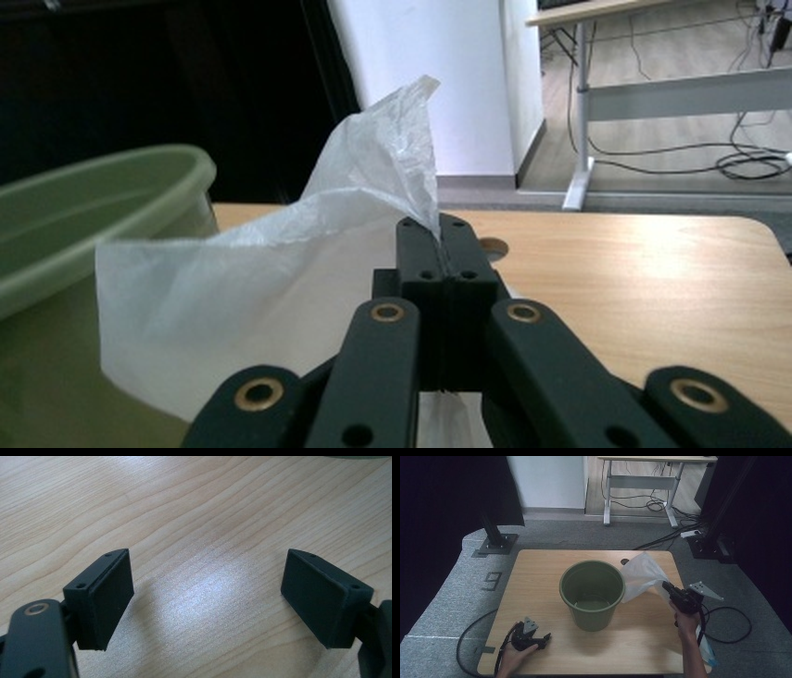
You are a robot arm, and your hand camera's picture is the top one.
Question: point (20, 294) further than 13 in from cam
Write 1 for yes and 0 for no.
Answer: 0

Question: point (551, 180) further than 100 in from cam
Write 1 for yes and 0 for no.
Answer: 0

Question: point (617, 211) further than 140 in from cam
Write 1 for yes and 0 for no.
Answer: 0

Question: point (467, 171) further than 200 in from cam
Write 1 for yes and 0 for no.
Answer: 0

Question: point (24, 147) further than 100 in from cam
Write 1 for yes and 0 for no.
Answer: 0

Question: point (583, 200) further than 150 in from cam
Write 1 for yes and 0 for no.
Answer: 0

